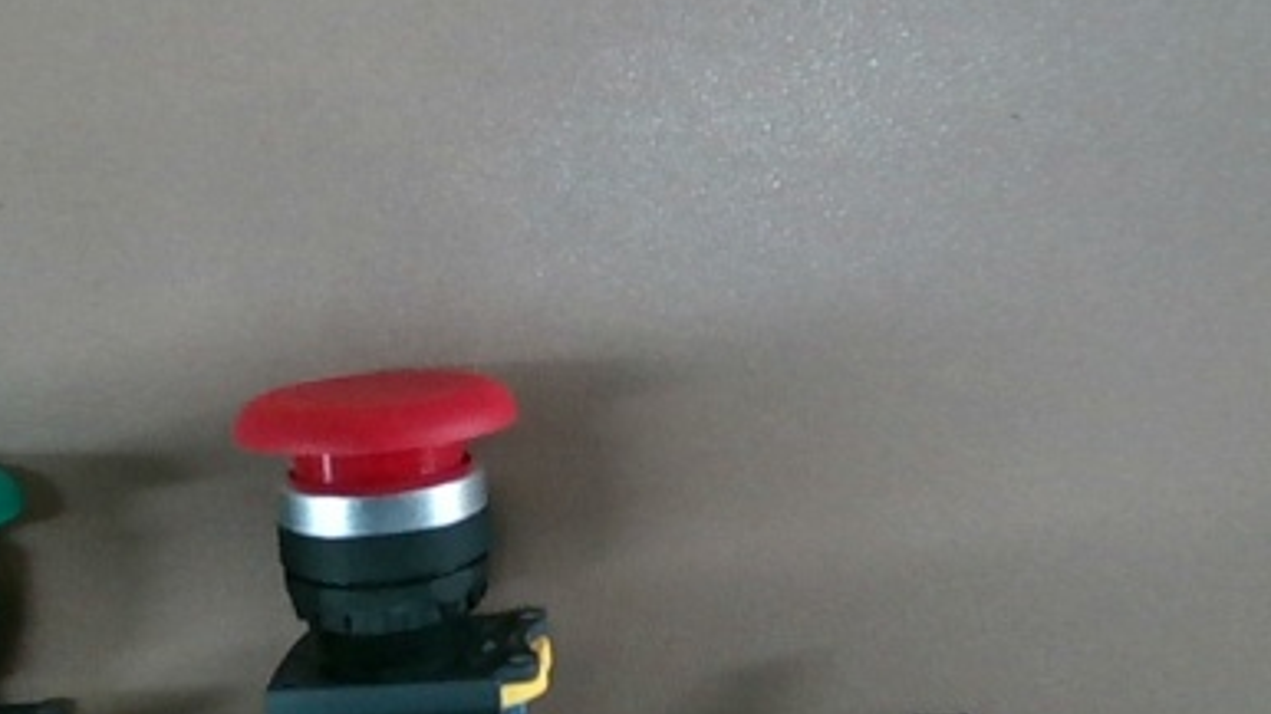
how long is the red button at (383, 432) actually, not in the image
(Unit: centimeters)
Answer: 3.8
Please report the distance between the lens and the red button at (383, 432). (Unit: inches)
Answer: 6.8
